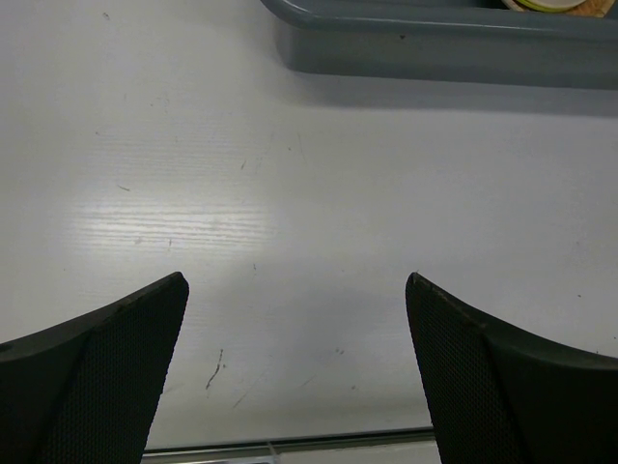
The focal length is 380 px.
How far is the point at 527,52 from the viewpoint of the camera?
1.089ft

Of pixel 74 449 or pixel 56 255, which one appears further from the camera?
pixel 56 255

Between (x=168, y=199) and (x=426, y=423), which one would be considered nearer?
(x=168, y=199)

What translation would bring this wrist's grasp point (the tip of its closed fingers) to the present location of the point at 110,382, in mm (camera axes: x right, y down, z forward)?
(-42, 19, -58)

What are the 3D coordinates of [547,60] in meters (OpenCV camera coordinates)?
(0.223, -0.164, 0.351)

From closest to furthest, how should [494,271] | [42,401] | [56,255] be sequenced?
[42,401], [56,255], [494,271]

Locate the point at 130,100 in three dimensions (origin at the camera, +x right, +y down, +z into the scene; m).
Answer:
(-0.171, -0.130, 0.362)

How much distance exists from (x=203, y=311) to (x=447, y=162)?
0.984ft

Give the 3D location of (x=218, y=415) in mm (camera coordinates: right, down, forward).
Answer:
(-87, 172, 362)

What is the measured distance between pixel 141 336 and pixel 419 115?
0.38 metres

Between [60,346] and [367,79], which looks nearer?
[60,346]

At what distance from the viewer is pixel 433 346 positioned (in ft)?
0.37

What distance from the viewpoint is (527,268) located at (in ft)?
1.39

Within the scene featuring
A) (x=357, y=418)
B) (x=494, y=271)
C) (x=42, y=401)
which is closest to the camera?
(x=42, y=401)

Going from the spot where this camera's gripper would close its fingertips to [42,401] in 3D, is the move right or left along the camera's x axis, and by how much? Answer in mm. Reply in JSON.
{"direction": "left", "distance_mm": 42}

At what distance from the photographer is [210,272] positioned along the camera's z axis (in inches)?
14.45

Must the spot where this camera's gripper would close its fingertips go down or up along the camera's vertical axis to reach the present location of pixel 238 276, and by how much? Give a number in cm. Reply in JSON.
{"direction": "down", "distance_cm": 2.4}

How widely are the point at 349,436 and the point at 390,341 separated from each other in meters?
0.10

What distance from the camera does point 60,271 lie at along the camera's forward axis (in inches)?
13.55

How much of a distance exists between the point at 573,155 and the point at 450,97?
167 millimetres

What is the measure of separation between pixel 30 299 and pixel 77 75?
0.21 metres

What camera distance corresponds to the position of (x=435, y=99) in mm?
415

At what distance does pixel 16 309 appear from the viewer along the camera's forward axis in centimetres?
33.7

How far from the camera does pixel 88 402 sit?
8.2 centimetres

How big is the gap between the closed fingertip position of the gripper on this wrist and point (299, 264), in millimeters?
233

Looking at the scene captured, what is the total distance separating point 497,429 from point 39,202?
39.8cm

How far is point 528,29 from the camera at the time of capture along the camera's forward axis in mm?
272
